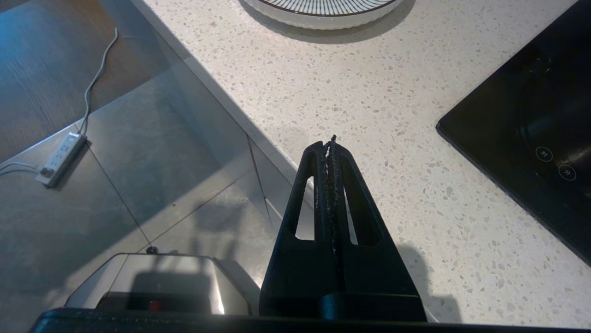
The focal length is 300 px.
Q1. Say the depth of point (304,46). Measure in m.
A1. Approx. 0.259 m.

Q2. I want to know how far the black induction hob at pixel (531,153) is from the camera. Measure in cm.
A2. Approx. 21.6 cm.

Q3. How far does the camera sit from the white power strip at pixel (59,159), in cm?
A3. Approx. 102.1 cm.

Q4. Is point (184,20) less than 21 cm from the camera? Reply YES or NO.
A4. NO.

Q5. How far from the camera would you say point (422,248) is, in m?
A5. Approx. 0.196 m.

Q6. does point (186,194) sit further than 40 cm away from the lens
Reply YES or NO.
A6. YES.

